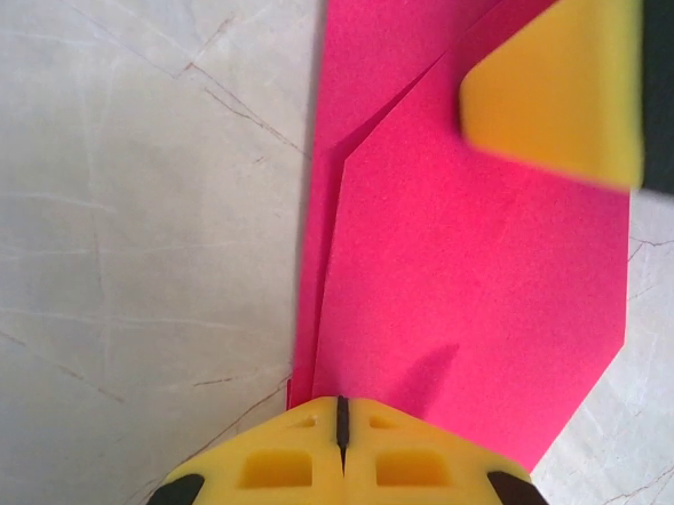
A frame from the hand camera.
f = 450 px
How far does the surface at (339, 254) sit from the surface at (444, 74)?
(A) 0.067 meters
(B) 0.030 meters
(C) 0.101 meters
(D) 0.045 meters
D

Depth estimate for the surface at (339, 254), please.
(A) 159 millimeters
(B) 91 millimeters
B

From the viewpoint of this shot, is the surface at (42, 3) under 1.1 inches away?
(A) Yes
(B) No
B

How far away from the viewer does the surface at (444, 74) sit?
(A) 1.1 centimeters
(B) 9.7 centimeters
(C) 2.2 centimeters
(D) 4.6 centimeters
B

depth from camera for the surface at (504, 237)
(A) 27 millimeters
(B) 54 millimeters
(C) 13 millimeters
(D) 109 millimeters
D

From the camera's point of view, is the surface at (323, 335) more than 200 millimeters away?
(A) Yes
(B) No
B

